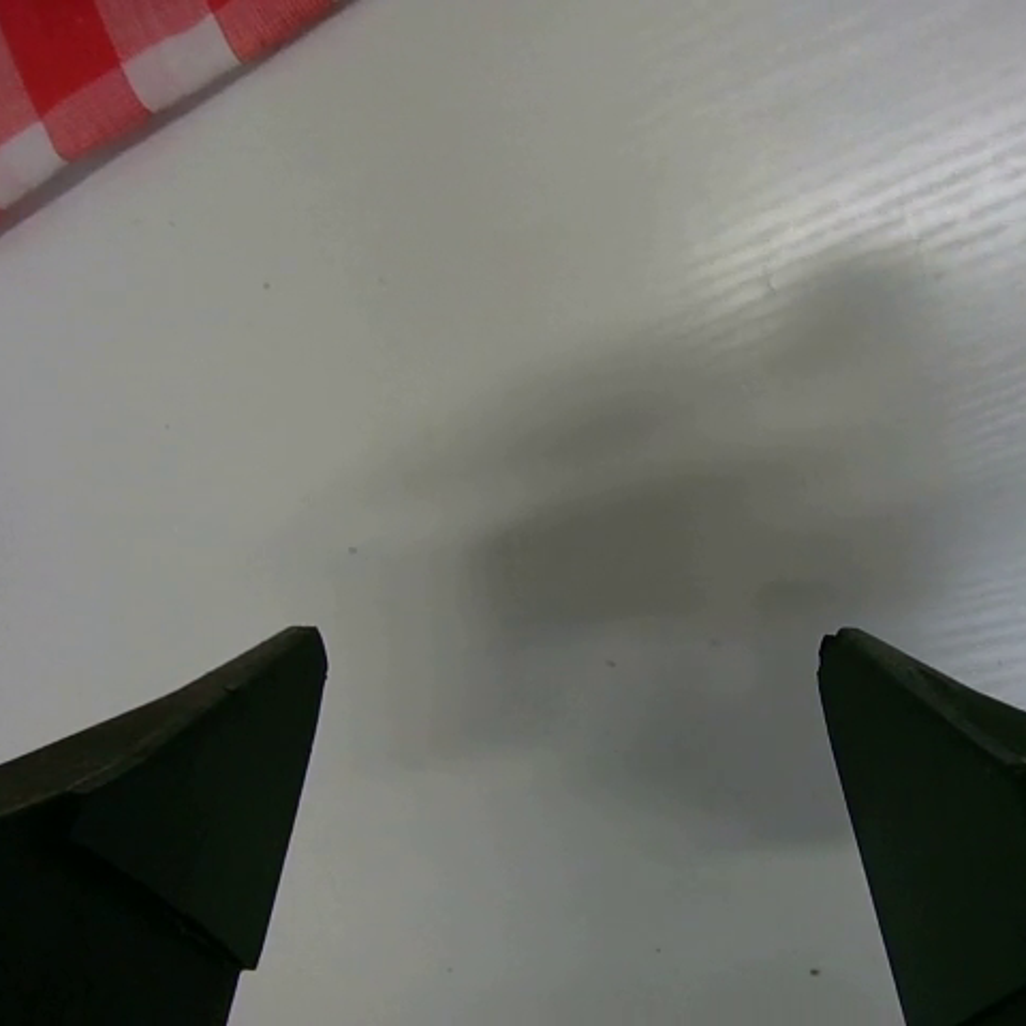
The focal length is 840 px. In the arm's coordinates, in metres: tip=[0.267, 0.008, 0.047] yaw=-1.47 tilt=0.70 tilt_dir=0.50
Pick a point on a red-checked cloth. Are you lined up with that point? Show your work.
Red-checked cloth: at (3, 86)
Spot straight below the gripper: (653, 556)
Error right in the picture ≈ -0.170 m
Error up in the picture ≈ 0.118 m
Picture right, in the arm's axes = (cos(yaw), sin(yaw)) = (cos(-1.47), sin(-1.47)) = (0.101, -0.995)
Picture up, in the arm's axes = (-sin(yaw), cos(yaw)) = (0.995, 0.101)
Move = error right × picture right + error up × picture up = -0.170 × (0.101, -0.995) + 0.118 × (0.995, 0.101) = (0.100, 0.181) m
Goal = tip + move = (0.267, 0.008) + (0.100, 0.181) = (0.367, 0.189) m
Distance to move = √(0.100² + 0.181²) = 0.207 m
Lined up (within 0.02 m)? 0.207 ≥ 0.02, so no
